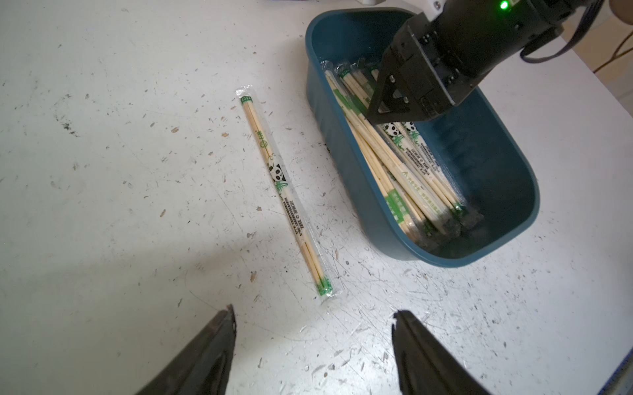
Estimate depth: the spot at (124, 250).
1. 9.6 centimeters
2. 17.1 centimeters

2. 17.1 centimeters

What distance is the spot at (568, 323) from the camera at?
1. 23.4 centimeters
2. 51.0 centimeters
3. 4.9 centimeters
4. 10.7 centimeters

1. 23.4 centimeters

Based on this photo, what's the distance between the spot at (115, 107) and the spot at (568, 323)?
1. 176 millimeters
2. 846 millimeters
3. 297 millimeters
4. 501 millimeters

4. 501 millimeters

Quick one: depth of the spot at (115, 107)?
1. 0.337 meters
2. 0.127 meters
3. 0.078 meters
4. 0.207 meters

4. 0.207 meters

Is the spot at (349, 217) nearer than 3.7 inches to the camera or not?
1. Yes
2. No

2. No

